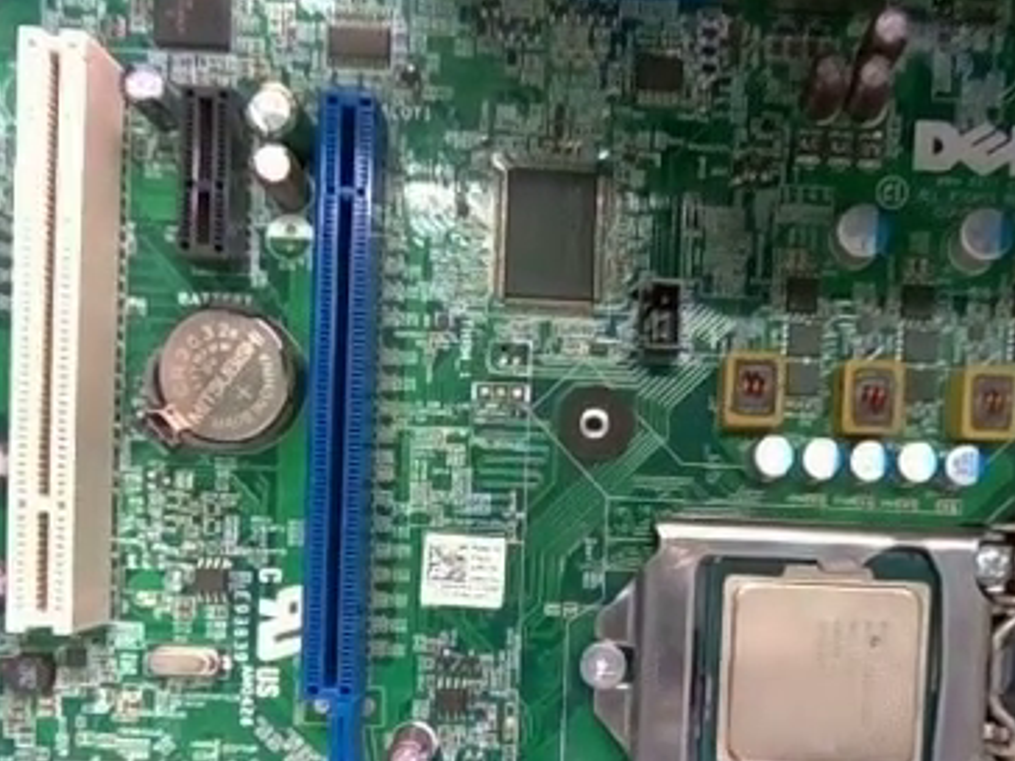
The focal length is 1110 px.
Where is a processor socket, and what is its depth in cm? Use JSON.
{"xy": [821, 667], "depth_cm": 17.3}
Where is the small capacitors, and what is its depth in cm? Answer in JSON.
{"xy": [860, 461], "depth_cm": 16.9}
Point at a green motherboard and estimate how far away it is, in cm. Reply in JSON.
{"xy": [584, 391], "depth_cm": 17.4}
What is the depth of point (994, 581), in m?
0.177
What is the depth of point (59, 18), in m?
0.169
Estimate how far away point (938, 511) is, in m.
0.177
